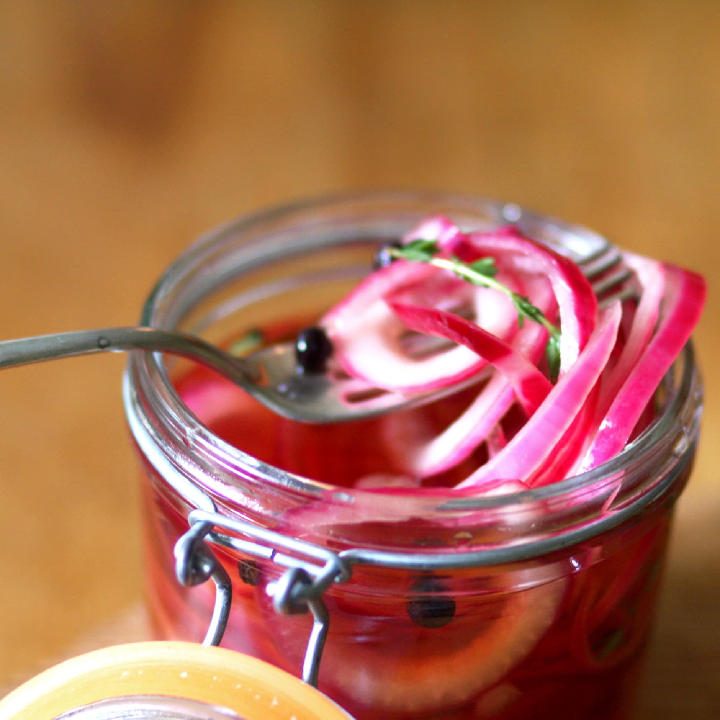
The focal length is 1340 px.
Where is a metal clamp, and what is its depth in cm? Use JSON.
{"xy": [282, 590], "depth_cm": 18.3}
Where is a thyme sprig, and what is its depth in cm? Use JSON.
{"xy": [482, 279], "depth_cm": 21.6}
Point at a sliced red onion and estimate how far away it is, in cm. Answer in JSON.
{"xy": [650, 364], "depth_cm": 21.2}
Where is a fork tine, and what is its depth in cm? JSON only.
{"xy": [611, 281], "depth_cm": 23.8}
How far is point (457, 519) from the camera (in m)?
0.190
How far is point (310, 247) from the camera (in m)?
0.286
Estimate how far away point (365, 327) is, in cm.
23.6
